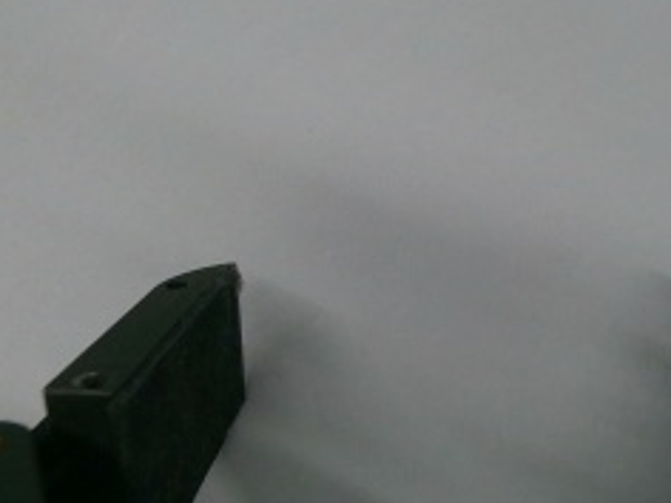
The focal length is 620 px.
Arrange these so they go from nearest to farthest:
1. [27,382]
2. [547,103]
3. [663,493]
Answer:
[663,493] < [27,382] < [547,103]

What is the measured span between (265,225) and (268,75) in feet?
0.133

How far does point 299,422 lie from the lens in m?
0.101

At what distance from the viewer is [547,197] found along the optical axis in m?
0.118

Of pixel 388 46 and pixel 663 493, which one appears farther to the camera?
pixel 388 46

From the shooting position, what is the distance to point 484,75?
13.6cm

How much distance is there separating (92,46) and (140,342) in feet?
0.360

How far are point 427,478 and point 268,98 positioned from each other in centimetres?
8.6

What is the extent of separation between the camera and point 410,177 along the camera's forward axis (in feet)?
0.406

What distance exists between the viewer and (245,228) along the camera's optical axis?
12.1 cm

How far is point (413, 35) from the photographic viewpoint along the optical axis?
5.69 inches

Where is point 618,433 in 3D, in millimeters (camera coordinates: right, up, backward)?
(45, -29, -94)

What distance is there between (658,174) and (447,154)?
0.141ft

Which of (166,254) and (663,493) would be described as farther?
(166,254)

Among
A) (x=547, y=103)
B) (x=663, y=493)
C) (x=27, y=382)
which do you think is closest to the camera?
(x=663, y=493)

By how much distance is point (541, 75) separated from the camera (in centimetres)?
13.5

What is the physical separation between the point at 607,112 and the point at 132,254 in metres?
0.101

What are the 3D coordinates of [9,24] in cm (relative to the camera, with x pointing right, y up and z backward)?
(-7.7, 5.5, -15.7)

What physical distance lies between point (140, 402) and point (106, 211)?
2.95 inches

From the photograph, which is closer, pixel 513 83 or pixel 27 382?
pixel 27 382

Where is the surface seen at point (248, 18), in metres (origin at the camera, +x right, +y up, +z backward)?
(-0.020, 0.056, -0.152)

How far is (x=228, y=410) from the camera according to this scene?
0.317ft

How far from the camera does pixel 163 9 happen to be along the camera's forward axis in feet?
0.512
